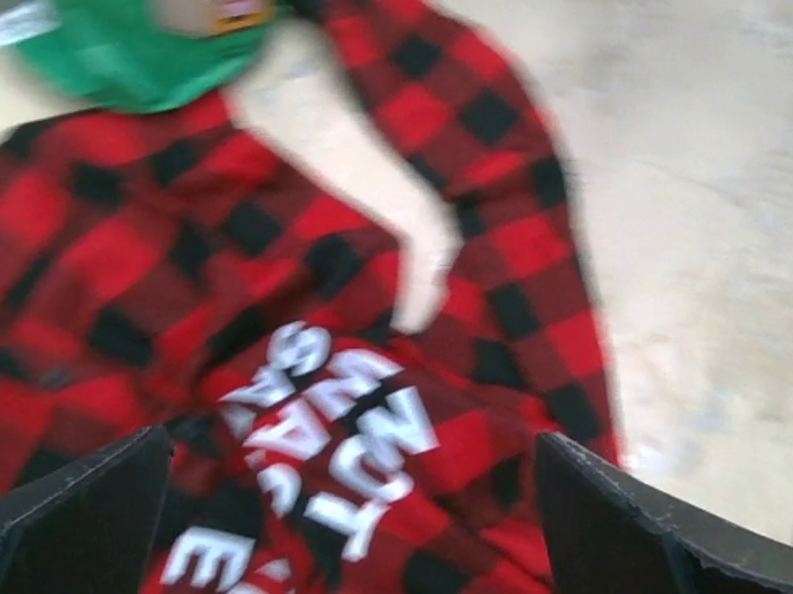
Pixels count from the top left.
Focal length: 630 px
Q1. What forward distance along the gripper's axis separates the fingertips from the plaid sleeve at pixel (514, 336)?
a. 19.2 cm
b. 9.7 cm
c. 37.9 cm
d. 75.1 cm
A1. a

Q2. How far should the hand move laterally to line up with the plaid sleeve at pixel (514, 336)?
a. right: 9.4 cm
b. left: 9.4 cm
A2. a

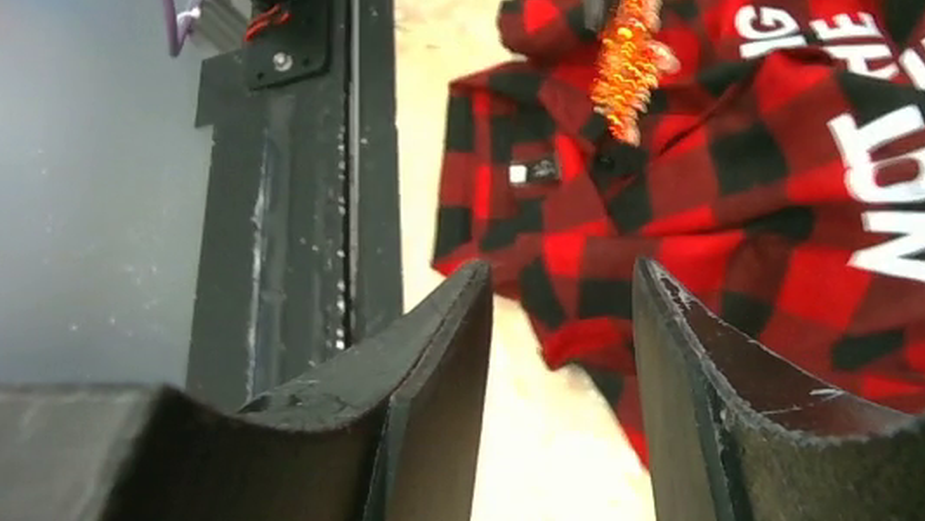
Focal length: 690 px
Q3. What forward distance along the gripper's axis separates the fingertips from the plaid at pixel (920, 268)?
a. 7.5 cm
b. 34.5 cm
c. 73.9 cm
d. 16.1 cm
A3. a

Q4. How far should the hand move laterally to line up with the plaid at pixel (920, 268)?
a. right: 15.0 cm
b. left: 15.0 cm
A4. a

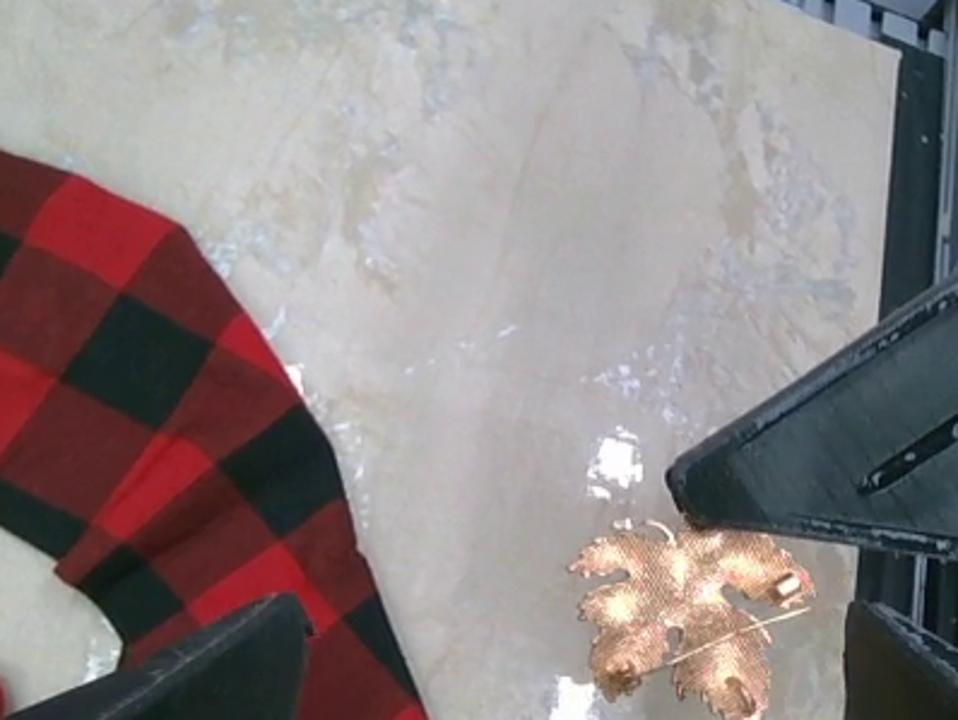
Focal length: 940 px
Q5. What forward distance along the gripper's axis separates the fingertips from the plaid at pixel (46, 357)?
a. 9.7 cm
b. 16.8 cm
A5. b

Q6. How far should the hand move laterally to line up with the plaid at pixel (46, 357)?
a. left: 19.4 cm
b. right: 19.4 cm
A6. a

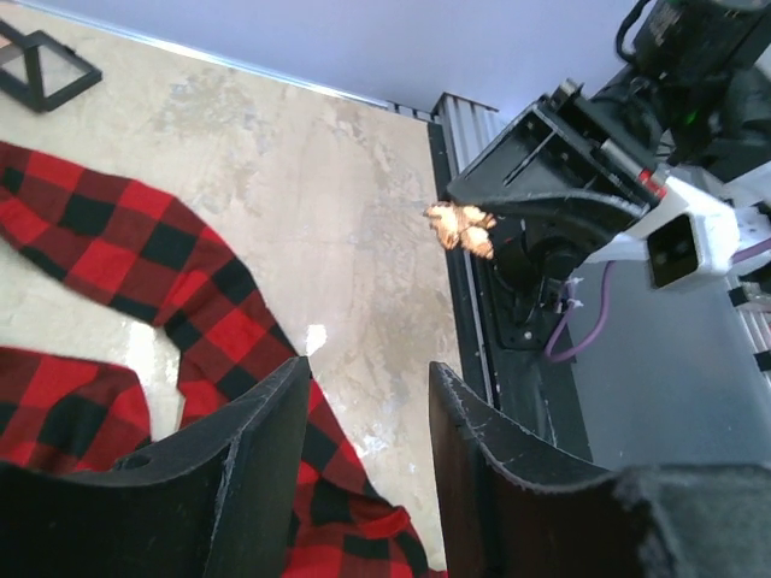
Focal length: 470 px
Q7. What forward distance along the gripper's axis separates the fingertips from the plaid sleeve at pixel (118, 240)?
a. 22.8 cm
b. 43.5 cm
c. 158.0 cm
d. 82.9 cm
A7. a

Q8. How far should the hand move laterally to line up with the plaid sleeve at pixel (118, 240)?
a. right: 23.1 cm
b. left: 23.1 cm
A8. b

